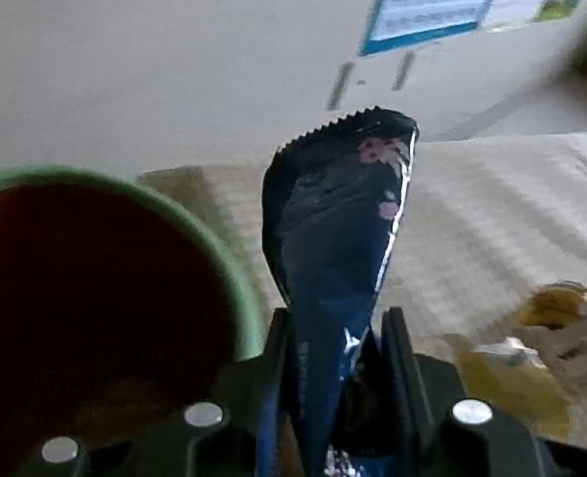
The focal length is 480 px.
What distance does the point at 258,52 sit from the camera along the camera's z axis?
52.9 cm

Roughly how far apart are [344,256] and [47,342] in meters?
0.364

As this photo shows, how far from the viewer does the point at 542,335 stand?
1.021ft

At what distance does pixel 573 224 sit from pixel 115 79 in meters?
0.482

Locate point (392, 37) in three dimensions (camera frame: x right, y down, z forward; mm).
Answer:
(153, -319, 699)

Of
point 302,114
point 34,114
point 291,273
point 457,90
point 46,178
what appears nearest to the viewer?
point 291,273

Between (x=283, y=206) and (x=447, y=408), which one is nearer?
(x=447, y=408)

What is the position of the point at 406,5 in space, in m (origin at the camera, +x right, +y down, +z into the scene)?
(0.169, -0.356, 0.658)

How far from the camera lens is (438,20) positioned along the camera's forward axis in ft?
2.483

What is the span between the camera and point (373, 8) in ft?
2.003

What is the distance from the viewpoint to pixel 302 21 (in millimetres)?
539

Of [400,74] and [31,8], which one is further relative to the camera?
[400,74]

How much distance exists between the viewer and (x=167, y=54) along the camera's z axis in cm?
44.0

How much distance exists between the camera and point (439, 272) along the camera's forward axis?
35.6 cm

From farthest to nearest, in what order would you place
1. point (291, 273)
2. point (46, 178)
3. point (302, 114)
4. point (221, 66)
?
point (302, 114)
point (221, 66)
point (46, 178)
point (291, 273)

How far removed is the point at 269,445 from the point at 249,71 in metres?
0.524

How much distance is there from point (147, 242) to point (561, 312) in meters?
0.303

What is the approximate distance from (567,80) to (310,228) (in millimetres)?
2296

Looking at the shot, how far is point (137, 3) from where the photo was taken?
37.3cm

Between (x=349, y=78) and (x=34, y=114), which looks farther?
(x=349, y=78)

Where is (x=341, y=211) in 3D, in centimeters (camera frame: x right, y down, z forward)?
(1.2, -0.7, 12.1)

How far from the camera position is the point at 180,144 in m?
0.550

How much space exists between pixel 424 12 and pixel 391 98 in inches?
7.29
